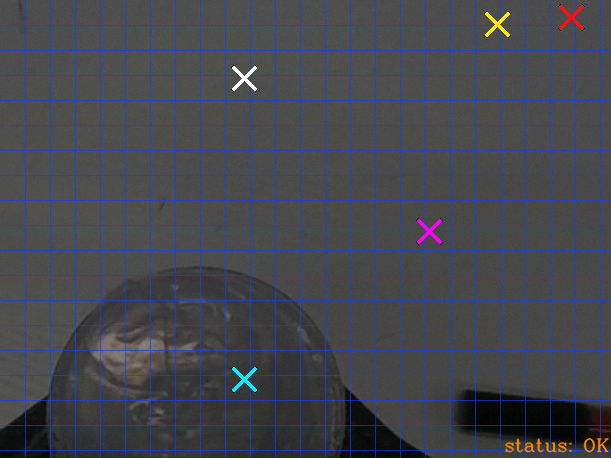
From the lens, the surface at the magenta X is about 10.3in away.
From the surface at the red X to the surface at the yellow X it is 1.2in.
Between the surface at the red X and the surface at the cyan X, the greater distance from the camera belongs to the surface at the red X.
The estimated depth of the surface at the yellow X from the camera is 11.8in.
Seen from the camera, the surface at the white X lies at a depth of 10.8in.
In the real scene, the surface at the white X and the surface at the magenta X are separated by 3.5in, point to point.
